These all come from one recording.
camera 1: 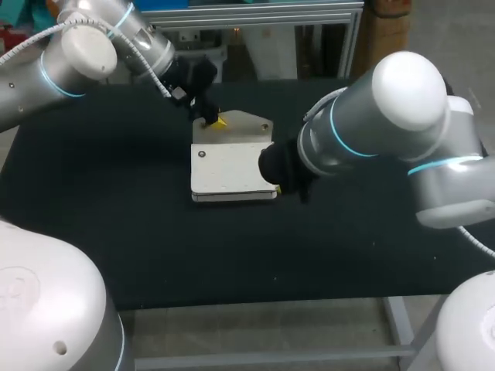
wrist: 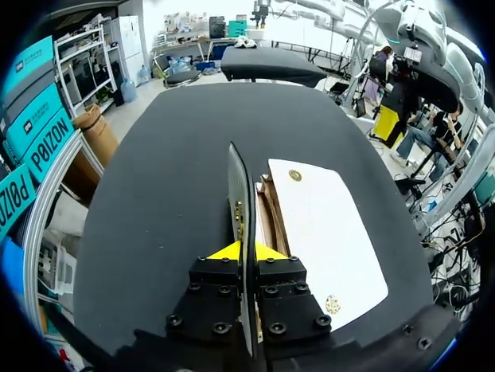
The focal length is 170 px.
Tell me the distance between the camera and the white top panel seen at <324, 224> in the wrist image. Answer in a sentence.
Its depth is about 16.2 cm.
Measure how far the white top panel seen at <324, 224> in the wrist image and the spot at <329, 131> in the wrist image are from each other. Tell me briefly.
Just about 31.7 cm.
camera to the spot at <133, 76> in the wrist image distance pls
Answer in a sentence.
It's 262.9 cm away.
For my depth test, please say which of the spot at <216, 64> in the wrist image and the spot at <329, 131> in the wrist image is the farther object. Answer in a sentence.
The spot at <216, 64> in the wrist image is further.
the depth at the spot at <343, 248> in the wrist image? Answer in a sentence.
The camera is 14.5 cm from the spot at <343, 248> in the wrist image.
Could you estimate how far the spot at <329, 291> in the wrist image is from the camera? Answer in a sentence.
I'd estimate 11.6 cm.
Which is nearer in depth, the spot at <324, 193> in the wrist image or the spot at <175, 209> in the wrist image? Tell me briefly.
The spot at <324, 193> in the wrist image.
